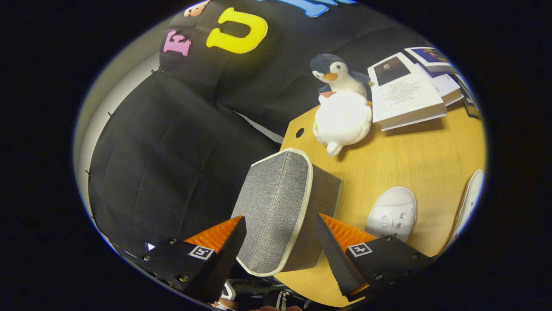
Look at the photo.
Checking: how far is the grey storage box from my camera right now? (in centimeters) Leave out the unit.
20.5
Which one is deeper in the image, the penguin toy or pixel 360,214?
penguin toy
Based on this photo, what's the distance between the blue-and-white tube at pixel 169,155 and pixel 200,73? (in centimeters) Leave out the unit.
Not in frame
